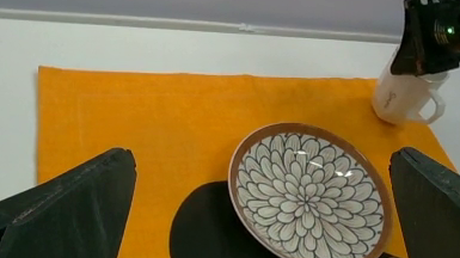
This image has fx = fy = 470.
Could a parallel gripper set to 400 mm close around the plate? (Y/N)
Y
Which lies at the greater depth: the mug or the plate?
The mug
